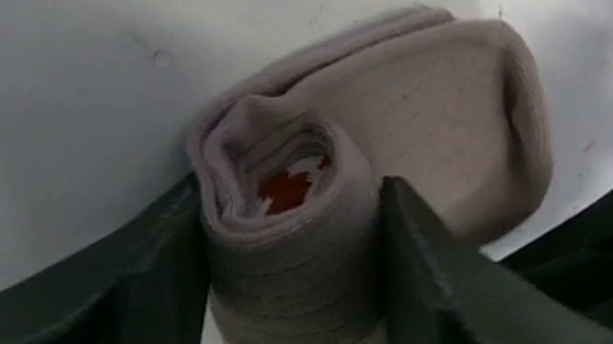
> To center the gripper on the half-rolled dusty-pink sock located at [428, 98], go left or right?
right
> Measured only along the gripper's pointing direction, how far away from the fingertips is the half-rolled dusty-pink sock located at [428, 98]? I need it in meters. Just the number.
0.027
